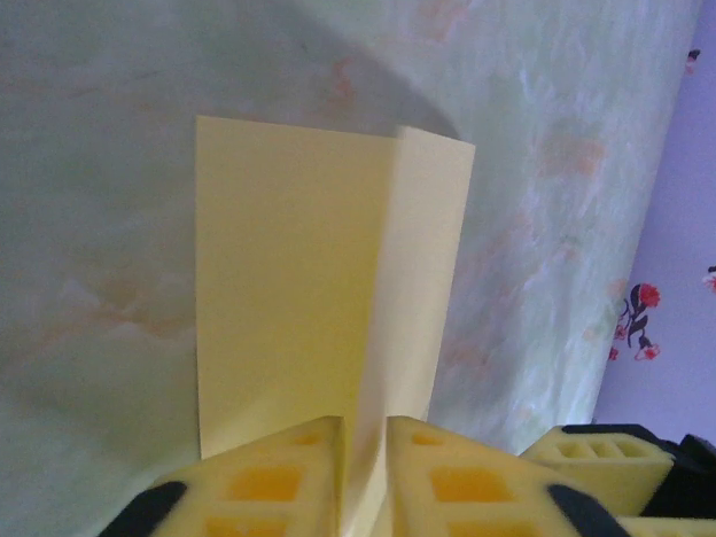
**What's the depth to pixel column 571, row 75?**
8.7 inches

**Is pixel column 625, row 270 at a shallower depth than pixel column 122, row 230? (yes/no)**
No

**Find which of pixel column 78, row 115 and pixel column 302, row 399 lies farther from the camera.**
Pixel column 302, row 399

**I'd like the distance from the camera to pixel column 177, row 25.**
2.8 inches

